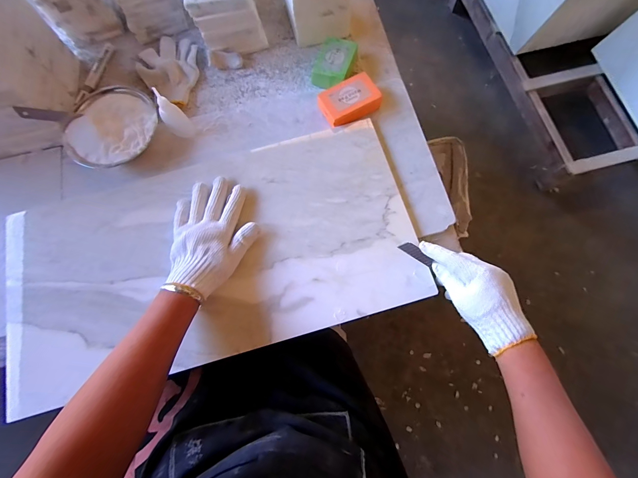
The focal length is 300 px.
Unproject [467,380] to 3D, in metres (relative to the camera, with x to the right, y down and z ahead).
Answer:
(0.580, 0.556, 1.166)

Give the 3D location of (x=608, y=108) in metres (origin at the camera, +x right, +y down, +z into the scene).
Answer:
(1.285, -0.582, 1.330)

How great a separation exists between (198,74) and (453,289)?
58.1cm

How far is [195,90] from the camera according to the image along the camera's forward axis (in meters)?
0.561

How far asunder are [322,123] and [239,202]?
0.205 meters

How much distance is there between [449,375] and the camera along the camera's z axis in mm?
1187

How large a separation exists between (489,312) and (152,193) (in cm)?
51.4

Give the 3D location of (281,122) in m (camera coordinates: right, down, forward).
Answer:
(-0.066, -0.204, 0.525)

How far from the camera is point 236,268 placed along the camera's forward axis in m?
0.436

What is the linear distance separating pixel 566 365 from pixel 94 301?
5.197 feet

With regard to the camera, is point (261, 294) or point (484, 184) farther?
point (484, 184)

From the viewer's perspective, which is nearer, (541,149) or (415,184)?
(415,184)

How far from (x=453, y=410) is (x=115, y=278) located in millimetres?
1244

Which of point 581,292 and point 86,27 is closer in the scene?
point 86,27

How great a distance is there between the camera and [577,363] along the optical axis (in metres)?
1.187

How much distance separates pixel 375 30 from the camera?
1.935 ft

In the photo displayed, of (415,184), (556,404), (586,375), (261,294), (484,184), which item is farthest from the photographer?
(484,184)

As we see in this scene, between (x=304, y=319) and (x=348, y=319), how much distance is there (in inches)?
2.43

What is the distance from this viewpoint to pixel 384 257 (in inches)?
17.44

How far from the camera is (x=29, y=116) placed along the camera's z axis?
466 mm

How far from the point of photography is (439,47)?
1.702 m

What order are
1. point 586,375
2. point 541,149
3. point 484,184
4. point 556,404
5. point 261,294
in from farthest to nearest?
point 484,184 → point 541,149 → point 586,375 → point 261,294 → point 556,404

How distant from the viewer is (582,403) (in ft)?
3.777
